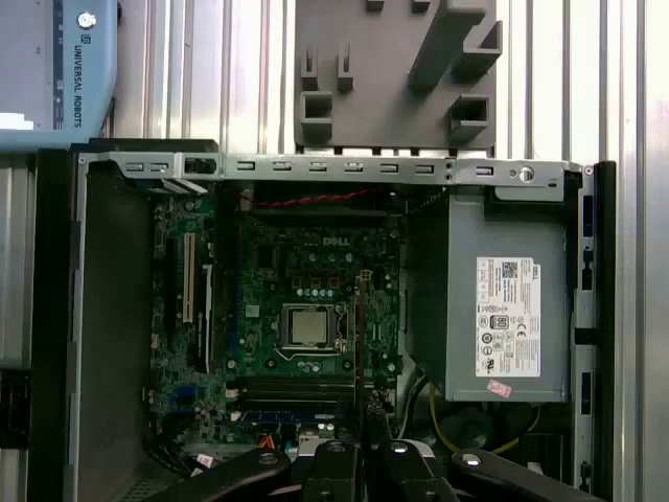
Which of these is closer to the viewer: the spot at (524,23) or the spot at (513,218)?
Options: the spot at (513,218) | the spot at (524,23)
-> the spot at (513,218)
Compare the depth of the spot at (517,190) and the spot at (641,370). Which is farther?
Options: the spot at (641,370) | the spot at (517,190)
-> the spot at (641,370)
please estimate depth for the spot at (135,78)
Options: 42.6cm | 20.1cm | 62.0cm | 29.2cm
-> 42.6cm
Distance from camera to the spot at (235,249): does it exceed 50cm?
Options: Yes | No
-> No
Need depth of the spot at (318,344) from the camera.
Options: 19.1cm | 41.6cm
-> 41.6cm
